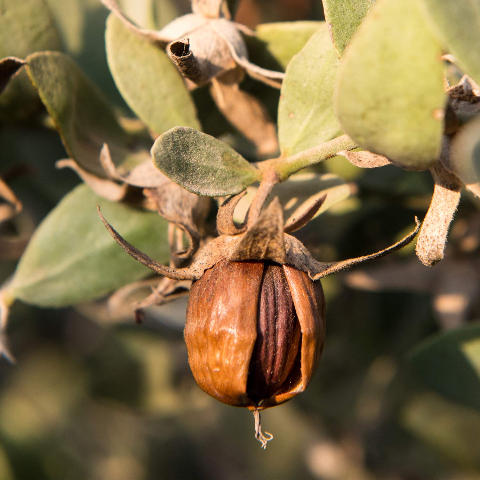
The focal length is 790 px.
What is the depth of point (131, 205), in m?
0.116
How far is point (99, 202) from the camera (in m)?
0.119
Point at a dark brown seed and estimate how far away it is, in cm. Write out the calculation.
Position in the image: (273, 335)
Opposite edges: (267, 398), (280, 265)
Apparent size = sqrt((280 - 267)^2 + (398 - 265)^2) = 134 px
Real size: about 1.5 cm
Distance from the camera = focal length * real size / apparent size = 790 * 1.5 / 134 = 8.8 cm
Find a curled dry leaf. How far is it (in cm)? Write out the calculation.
Position in the image: (438, 215)
Opposite edges: (427, 265), (448, 171)
Apparent size = sqrt((448 - 427)^2 + (265 - 171)^2) = 96 px
Real size: about 1.1 cm
Distance from the camera = focal length * real size / apparent size = 790 * 1.1 / 96 = 9.1 cm
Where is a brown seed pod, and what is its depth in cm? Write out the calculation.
Position in the image: (255, 306)
Opposite edges: (262, 445), (264, 176)
Apparent size = sqrt((264 - 262)^2 + (445 - 176)^2) = 269 px
Real size: about 3.1 cm
Distance from the camera = focal length * real size / apparent size = 790 * 3.1 / 269 = 9.1 cm
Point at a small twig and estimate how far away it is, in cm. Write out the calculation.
Position in the image: (308, 157)
Opposite edges: (259, 167), (354, 141)
Apparent size = sqrt((354 - 259)^2 + (167 - 141)^2) = 98 px
Real size: about 1.2 cm
Distance from the camera = focal length * real size / apparent size = 790 * 1.2 / 98 = 9.7 cm
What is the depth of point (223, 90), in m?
0.117
